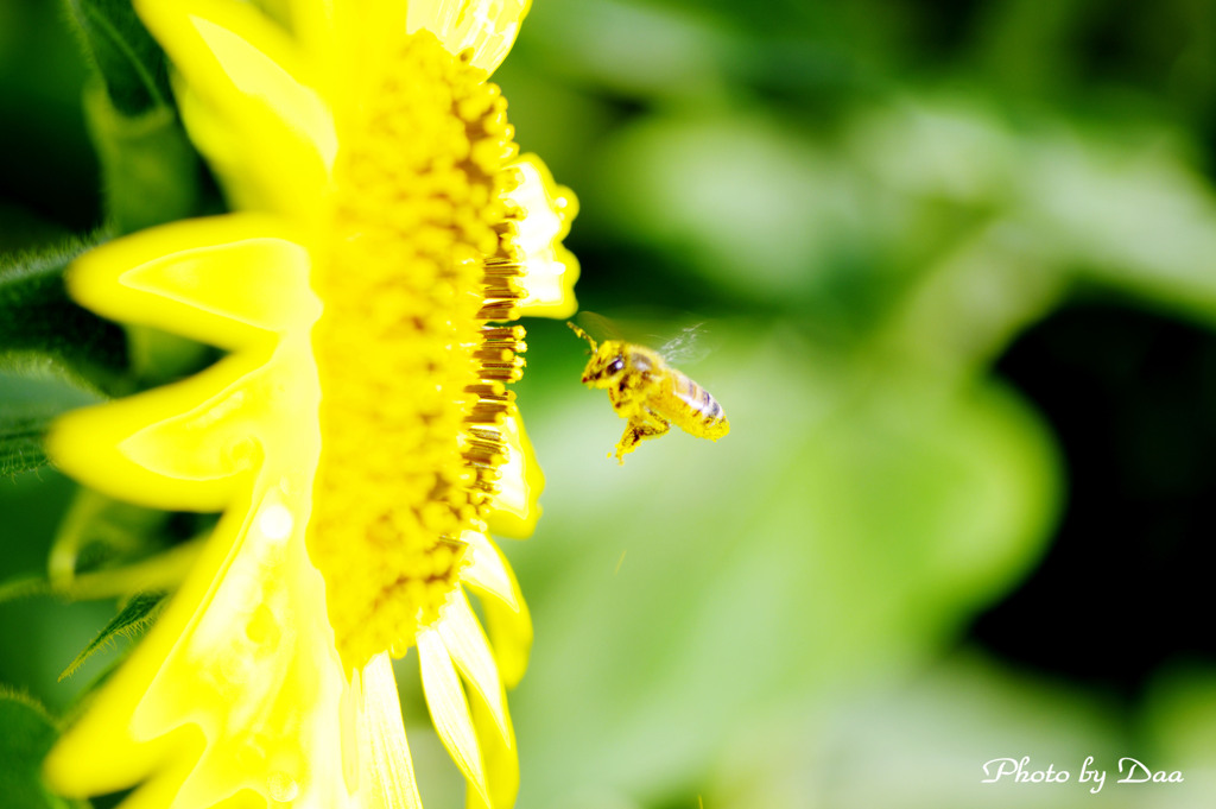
As far as I can tell, point (344, 82) is 13.3 centimetres from the camera.
From where the picture was taken, the flower center disc is about 13.7 centimetres away.
Between point (140, 120) and the bee, the nearer to the camera turns out to be point (140, 120).
